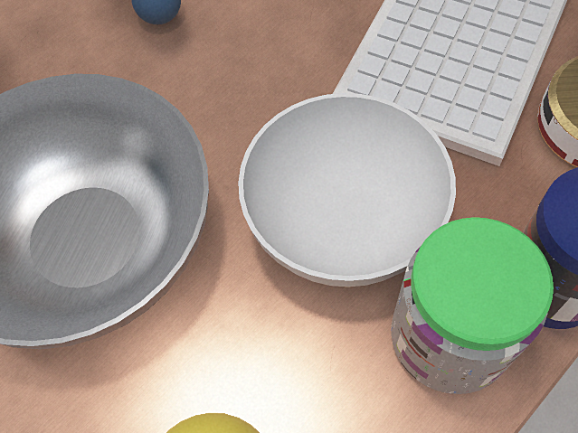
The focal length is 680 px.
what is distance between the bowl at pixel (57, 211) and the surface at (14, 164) 1.8 inches.
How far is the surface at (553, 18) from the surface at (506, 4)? 1.4 inches.
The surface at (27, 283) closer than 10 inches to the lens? No.
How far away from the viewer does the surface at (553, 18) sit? 20.8 inches.
